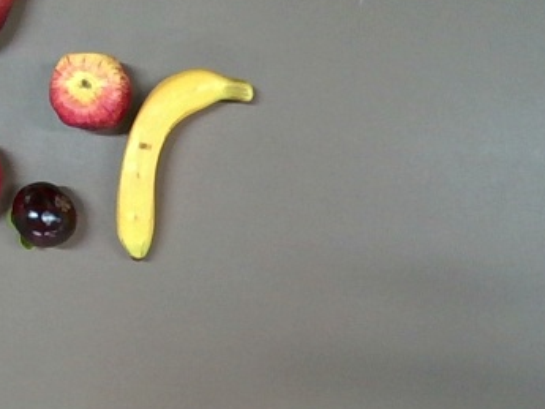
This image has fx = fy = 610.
Is the apple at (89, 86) under 40 millimeters wide?
[1] Yes
[2] No
Answer:
[2] No
left or right: which way does the apple go to reach the banana?
[1] left
[2] right
Answer:
[2] right
